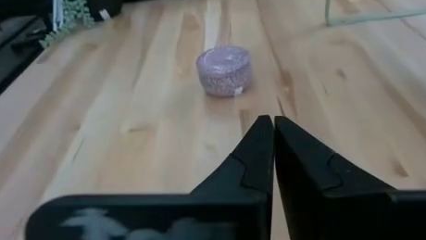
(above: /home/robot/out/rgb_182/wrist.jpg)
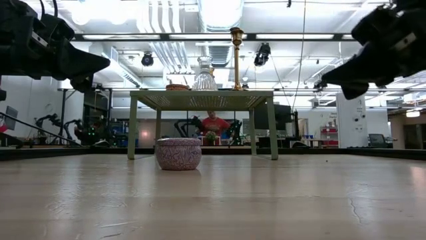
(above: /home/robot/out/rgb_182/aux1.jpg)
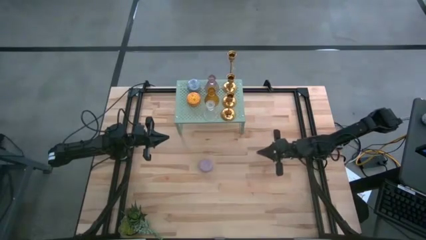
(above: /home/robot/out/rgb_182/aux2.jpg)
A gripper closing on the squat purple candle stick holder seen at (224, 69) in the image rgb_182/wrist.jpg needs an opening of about 6.1 cm.
